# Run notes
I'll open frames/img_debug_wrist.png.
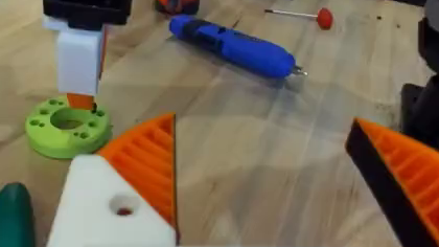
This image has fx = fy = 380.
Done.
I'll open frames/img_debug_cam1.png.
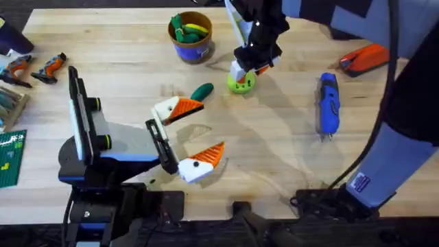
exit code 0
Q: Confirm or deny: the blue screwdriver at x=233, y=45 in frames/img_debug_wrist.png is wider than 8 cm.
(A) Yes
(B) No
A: B
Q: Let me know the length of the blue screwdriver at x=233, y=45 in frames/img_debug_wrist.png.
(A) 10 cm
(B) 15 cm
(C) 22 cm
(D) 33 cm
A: C
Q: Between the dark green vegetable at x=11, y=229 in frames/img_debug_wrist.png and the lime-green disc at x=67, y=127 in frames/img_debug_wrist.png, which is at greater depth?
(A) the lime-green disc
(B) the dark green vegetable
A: A
